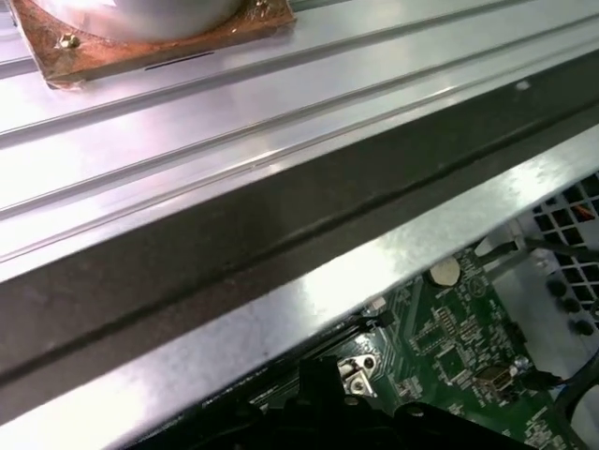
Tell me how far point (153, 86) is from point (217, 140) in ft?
0.163

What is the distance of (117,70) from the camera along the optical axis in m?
0.213

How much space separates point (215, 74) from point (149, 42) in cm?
4.1

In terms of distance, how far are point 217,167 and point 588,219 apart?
22.5 centimetres

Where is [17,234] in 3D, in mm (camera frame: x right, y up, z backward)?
(-139, -3, -182)

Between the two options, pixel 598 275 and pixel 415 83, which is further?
pixel 415 83

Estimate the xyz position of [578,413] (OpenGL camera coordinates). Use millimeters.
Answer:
(182, -120, -238)

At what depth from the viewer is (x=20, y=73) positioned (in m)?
0.201

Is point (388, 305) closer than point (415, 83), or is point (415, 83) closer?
point (388, 305)

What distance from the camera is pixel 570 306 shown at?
0.829 ft

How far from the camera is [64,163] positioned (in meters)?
0.196

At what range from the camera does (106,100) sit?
0.210 meters

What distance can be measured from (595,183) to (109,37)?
0.956 feet

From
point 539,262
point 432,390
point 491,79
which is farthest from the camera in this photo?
point 491,79

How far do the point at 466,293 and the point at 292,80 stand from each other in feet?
0.570

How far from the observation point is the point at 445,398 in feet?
0.664

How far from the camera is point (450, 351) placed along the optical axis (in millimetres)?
210

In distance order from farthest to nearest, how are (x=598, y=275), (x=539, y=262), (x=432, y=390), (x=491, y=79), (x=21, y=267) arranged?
(x=491, y=79), (x=539, y=262), (x=598, y=275), (x=432, y=390), (x=21, y=267)

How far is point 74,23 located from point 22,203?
0.104m

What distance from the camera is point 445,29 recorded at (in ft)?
0.945

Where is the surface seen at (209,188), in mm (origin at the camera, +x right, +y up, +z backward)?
(-50, 23, -212)

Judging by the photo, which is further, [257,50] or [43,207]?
[257,50]

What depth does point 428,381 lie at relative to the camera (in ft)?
0.662
